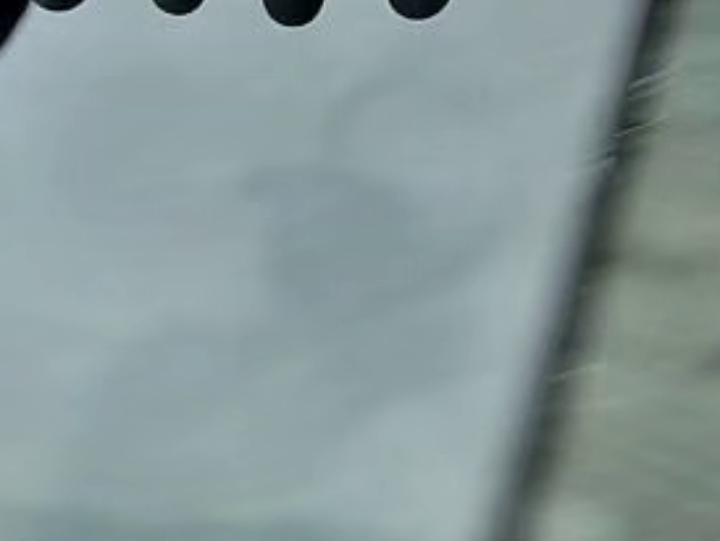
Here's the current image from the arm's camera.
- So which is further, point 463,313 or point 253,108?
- point 463,313
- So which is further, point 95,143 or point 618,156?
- point 618,156
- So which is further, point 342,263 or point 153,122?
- point 342,263
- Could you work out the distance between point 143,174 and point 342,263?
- 0.160 m
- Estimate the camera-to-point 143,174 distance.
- 0.391 m
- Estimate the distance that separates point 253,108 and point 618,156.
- 0.396 m
